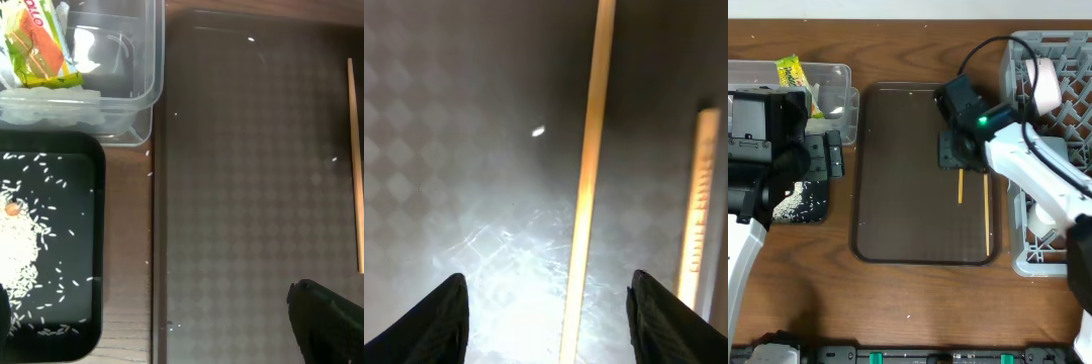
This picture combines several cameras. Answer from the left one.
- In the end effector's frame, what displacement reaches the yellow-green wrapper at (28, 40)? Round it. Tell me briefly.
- Approximately 0.09 metres left, 0.06 metres up and 0.21 metres forward.
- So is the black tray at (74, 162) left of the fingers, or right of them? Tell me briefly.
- Looks like left.
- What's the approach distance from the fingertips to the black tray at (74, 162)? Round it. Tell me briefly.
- 0.22 metres from the fingertips.
